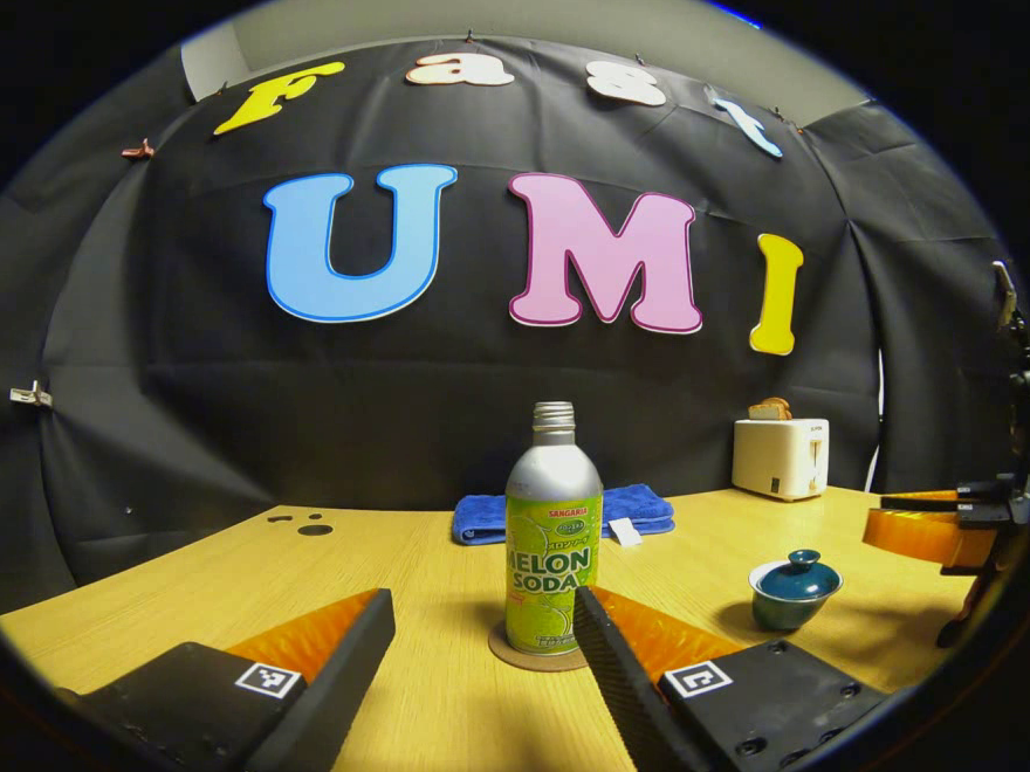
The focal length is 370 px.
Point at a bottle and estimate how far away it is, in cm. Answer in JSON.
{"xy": [555, 488], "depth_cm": 21.4}
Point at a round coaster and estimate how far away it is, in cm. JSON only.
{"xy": [570, 661], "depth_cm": 21.1}
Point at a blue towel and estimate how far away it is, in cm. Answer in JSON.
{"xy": [632, 503], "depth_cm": 57.5}
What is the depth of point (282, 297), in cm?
50.3
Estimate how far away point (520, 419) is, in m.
0.601
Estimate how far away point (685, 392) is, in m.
0.622
